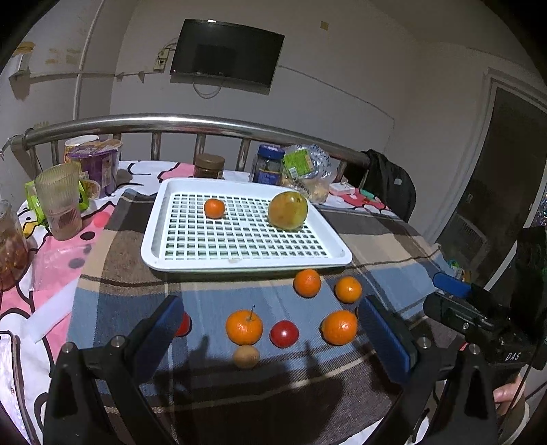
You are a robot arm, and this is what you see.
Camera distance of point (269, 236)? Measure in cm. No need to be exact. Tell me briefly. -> The distance from the camera to point (269, 236) is 36 centimetres.
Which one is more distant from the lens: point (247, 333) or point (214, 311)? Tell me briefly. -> Of point (247, 333) and point (214, 311), the one with the larger depth is point (214, 311).
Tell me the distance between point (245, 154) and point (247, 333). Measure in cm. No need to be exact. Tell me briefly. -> Taking depth into account, point (245, 154) and point (247, 333) are 59 centimetres apart.
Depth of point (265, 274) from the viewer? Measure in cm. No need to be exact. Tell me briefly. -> The distance from the camera to point (265, 274) is 30 centimetres.
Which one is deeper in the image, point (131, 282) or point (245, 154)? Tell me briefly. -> When point (245, 154) and point (131, 282) are compared by camera distance, the farther is point (245, 154).
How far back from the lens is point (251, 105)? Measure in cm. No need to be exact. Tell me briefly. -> The camera sees point (251, 105) at a depth of 143 centimetres.
